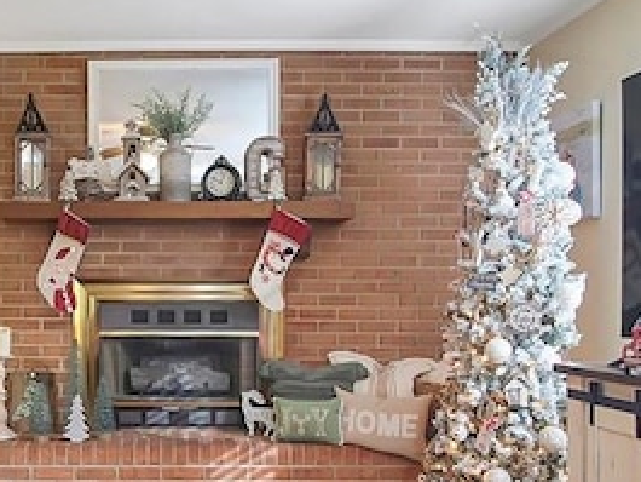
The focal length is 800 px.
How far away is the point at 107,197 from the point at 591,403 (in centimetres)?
268

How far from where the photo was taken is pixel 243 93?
4.71 meters

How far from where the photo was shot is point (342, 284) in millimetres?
4639

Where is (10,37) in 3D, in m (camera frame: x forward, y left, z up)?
(4.27, 1.69, 1.12)

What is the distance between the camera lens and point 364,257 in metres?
4.69

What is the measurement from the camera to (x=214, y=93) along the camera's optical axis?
15.4ft

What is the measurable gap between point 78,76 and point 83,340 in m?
1.49

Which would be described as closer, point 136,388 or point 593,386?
point 593,386

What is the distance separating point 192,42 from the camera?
4517 millimetres

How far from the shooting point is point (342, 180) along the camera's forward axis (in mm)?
4698

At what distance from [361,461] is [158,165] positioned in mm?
1920

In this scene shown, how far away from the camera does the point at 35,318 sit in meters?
4.27

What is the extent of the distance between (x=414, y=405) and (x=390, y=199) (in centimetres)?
122

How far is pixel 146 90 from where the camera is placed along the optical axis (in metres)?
4.60

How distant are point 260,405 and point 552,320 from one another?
160 cm

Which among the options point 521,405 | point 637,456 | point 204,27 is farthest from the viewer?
point 204,27

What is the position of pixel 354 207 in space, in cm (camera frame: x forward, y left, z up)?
(459, -16, 17)

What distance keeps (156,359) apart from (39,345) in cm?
67

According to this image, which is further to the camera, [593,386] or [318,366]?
[318,366]

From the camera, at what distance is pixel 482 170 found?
3497mm

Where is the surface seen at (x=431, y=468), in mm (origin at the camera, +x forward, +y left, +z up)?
(3455, -455, -961)

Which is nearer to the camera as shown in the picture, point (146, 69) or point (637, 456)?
point (637, 456)

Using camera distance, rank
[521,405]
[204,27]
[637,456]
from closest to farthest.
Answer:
[637,456]
[521,405]
[204,27]
